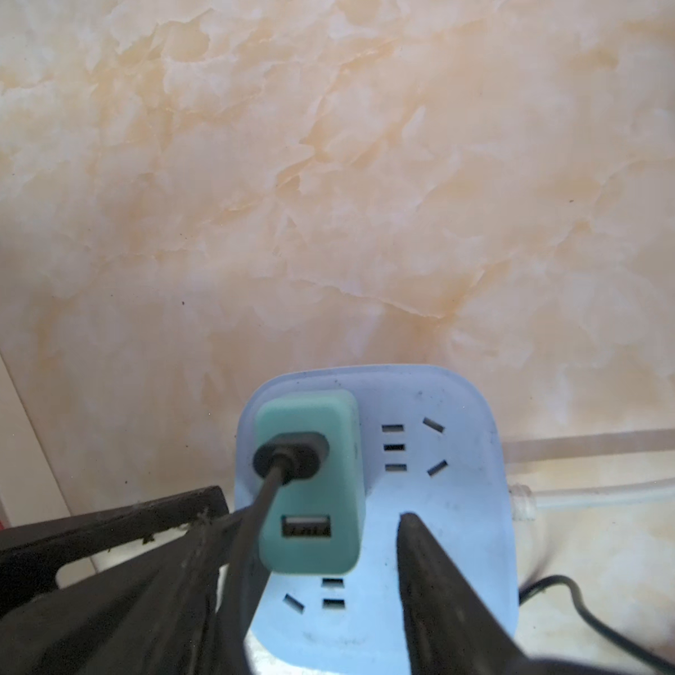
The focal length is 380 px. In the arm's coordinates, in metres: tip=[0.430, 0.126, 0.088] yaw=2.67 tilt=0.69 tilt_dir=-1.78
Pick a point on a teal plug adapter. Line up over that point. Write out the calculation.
Teal plug adapter: pixel (334, 490)
Going straight down, the gripper lands at: (310, 539)
Error right in the image ≈ 0.006 m
Error up in the image ≈ 0.011 m
Image right, in the arm's axes = (cos(yaw), sin(yaw)) = (cos(2.67), sin(2.67)) = (-0.891, 0.454)
Image up, in the arm's axes = (-sin(yaw), cos(yaw)) = (-0.454, -0.891)
Move = error right × image right + error up × image up = 0.006 × (-0.891, 0.454) + 0.011 × (-0.454, -0.891) = (-0.010, -0.007) m
Target = tip + move = (0.430, 0.126) + (-0.010, -0.007) = (0.420, 0.119) m
Distance to move = √((-0.010)² + (-0.007)²) = 0.012 m
Already lined up (within 0.02 m)? 0.012 < 0.02, so yes
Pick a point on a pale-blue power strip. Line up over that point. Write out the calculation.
Pale-blue power strip: pixel (431, 444)
Going straight down, the gripper lands at: (310, 539)
Error right in the image ≈ 0.034 m
Error up in the image ≈ 0.019 m
Image right, in the arm's axes = (cos(yaw), sin(yaw)) = (cos(2.67), sin(2.67)) = (-0.891, 0.454)
Image up, in the arm's axes = (-sin(yaw), cos(yaw)) = (-0.454, -0.891)
Move = error right × image right + error up × image up = 0.034 × (-0.891, 0.454) + 0.019 × (-0.454, -0.891) = (-0.039, -0.001) m
Target = tip + move = (0.430, 0.126) + (-0.039, -0.001) = (0.391, 0.125) m
Distance to move = √((-0.039)² + (-0.001)²) = 0.039 m
Already lined up (within 0.02 m)? 0.039 ≥ 0.02, so no
